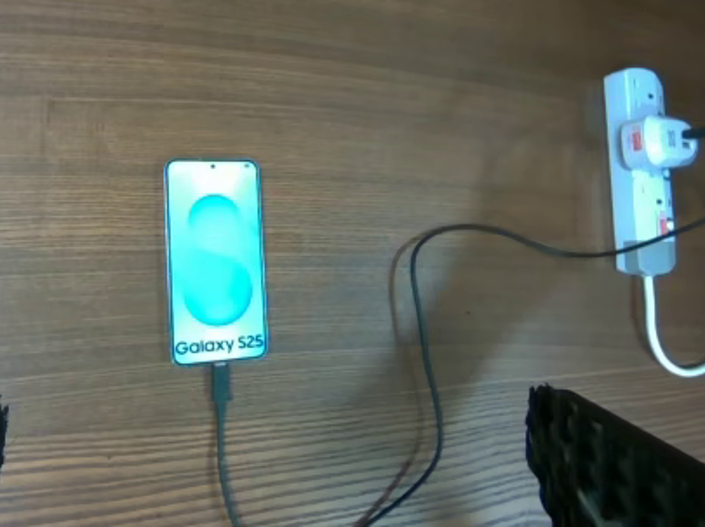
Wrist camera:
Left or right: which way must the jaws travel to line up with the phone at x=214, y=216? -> Left
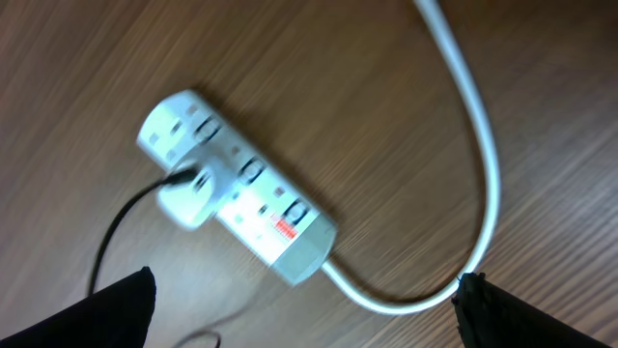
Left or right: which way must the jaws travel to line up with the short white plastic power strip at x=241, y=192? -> Left
